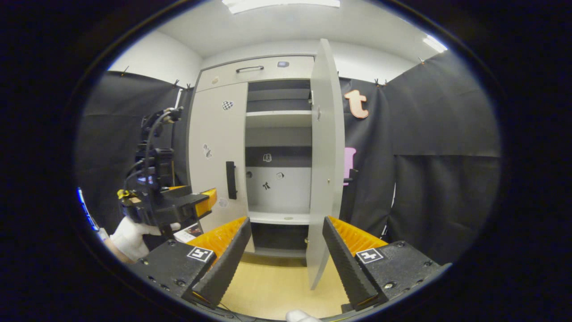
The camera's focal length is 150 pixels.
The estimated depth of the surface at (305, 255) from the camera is 54 centimetres.
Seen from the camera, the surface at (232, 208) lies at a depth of 50 centimetres.
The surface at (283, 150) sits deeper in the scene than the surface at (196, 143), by 35 centimetres.
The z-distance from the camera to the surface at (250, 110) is 76 centimetres.
